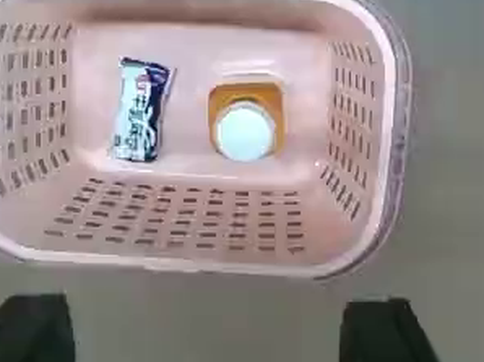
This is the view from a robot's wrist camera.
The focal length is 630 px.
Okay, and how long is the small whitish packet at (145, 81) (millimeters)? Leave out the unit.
87
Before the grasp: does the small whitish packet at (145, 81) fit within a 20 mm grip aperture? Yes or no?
No
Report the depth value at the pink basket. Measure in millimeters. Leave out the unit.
499
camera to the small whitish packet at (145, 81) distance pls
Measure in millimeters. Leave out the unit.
555
